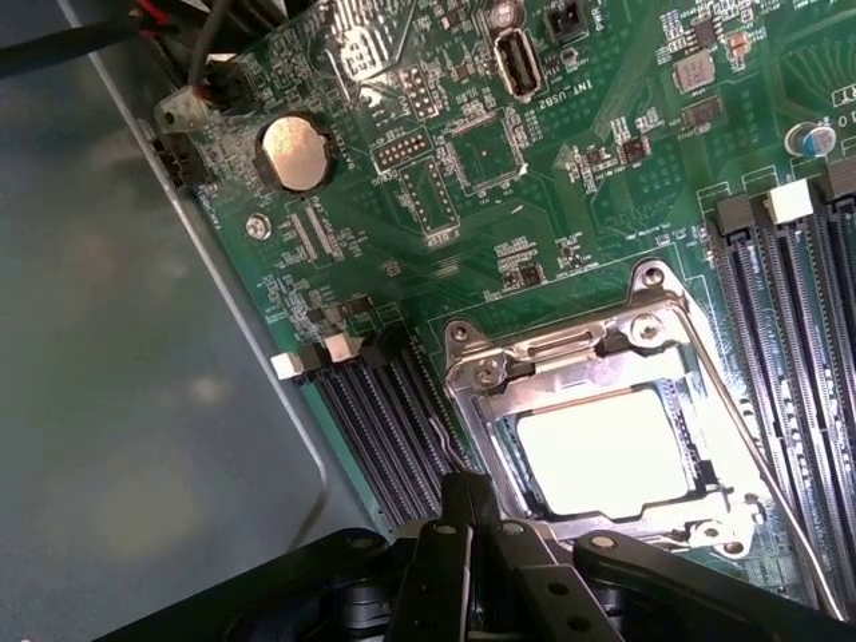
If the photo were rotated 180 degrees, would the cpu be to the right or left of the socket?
left
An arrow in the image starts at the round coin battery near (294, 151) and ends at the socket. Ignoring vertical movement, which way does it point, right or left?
right
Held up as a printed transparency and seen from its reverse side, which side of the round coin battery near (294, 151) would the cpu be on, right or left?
left
